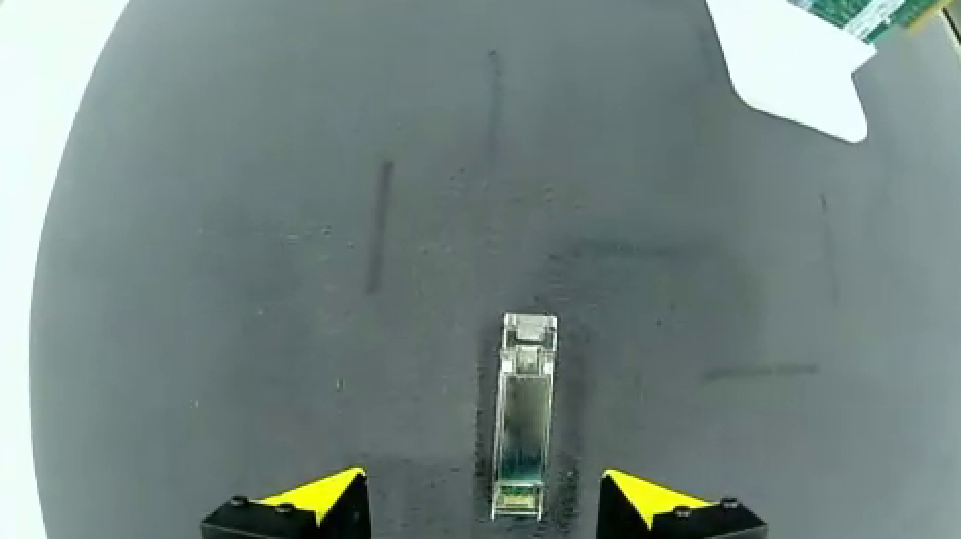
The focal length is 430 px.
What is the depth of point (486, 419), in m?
0.120
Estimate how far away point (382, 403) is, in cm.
12.0
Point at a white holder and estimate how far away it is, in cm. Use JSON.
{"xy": [798, 15], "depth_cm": 13.8}
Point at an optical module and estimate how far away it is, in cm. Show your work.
Pixel: (527, 417)
Endpoints: (496, 414), (551, 418)
Apparent size = √((551 − 496)² + (418 − 414)²) = 55 px
Physical size ≈ 1.5 cm
Distance = focal length × physical size / apparent size = 430 × 1.5 / 55 = 11.7 cm
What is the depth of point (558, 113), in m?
0.129
